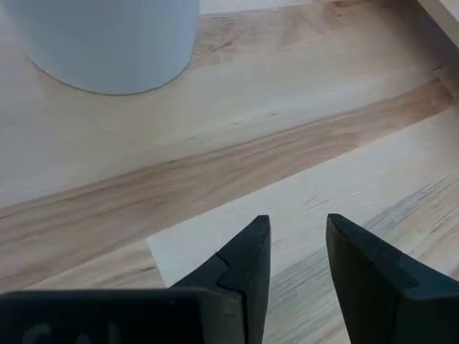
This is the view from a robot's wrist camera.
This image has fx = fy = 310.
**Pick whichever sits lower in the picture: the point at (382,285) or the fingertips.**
the point at (382,285)

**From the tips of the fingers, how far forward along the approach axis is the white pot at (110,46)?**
approximately 4.8 centimetres

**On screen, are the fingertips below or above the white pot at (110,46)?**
below

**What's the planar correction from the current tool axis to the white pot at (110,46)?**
7.9 centimetres left, 6.2 centimetres up

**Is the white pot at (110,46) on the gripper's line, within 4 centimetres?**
no

